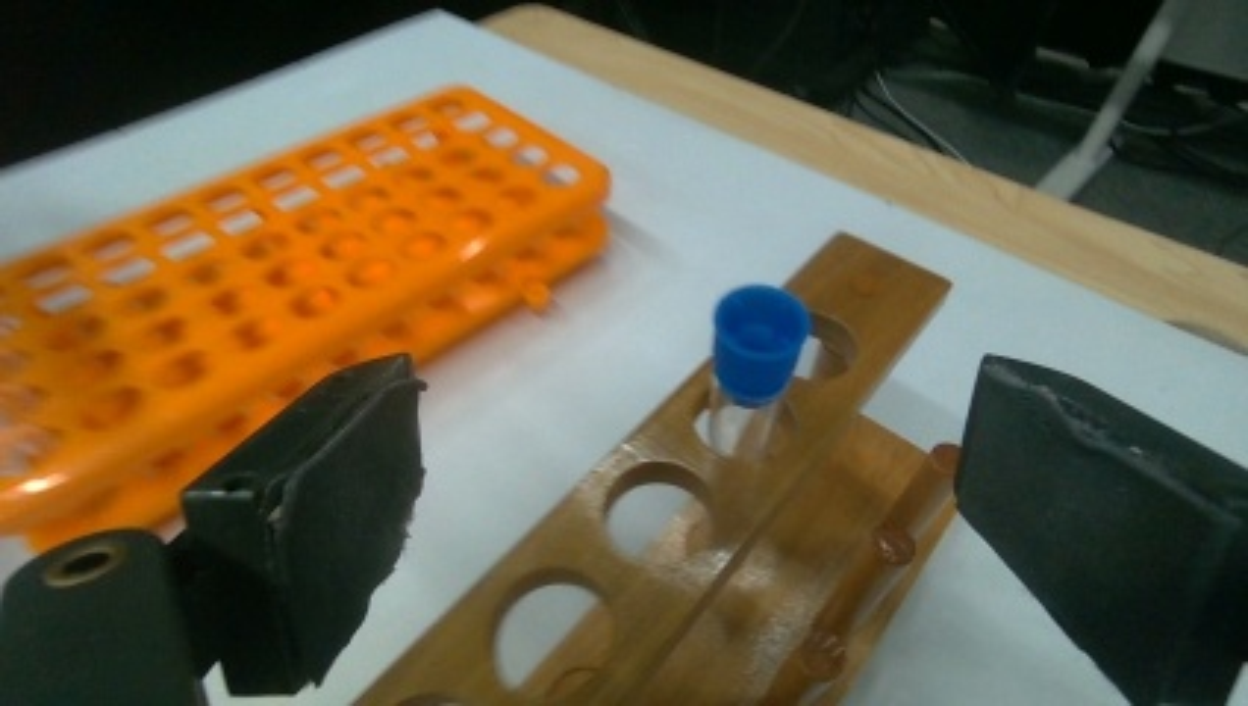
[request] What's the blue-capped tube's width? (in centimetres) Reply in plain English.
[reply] Measured across, the blue-capped tube comes to 1.3 centimeters.
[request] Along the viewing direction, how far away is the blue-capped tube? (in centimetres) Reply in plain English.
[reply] In camera coordinates, the blue-capped tube has a depth of 11.2 centimeters.
